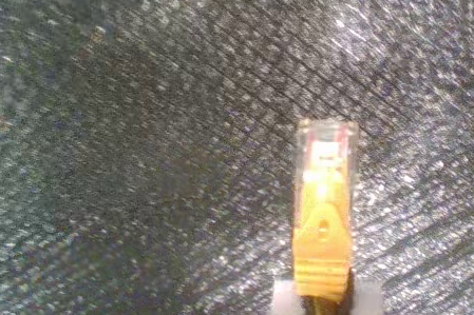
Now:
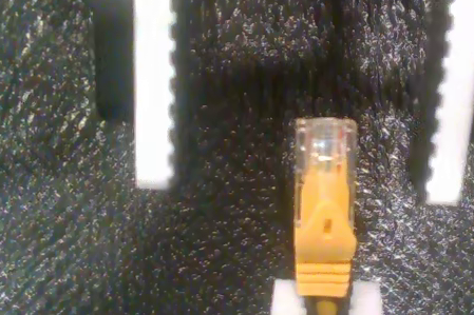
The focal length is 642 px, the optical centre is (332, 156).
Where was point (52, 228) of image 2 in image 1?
out of view
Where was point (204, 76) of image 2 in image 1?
out of view
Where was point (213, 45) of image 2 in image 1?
out of view
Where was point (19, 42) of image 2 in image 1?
out of view
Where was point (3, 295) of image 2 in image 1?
out of view
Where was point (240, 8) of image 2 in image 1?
out of view
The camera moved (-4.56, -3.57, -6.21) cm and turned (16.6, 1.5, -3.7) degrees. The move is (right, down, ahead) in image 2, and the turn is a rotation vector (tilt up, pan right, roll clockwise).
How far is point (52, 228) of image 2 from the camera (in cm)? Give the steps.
Same point in image 1: out of view, so can't triangulate
Estimated depth ≈ 37.2 cm
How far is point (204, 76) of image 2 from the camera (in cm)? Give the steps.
Same point in image 1: out of view, so can't triangulate
Estimated depth ≈ 38.7 cm
